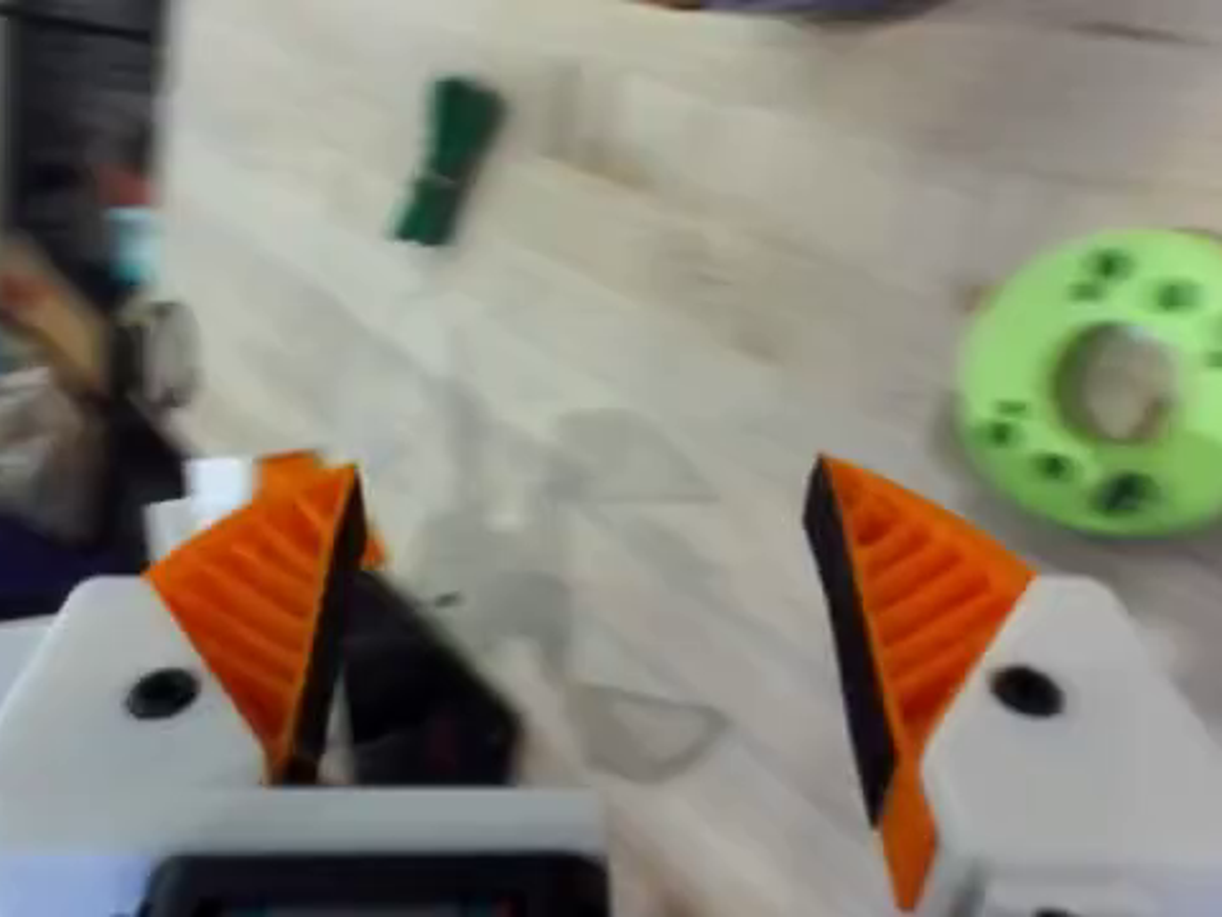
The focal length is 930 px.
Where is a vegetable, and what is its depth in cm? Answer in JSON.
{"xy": [441, 156], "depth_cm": 50.1}
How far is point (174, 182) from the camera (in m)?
0.828
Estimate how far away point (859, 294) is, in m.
0.345
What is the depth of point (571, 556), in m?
0.479
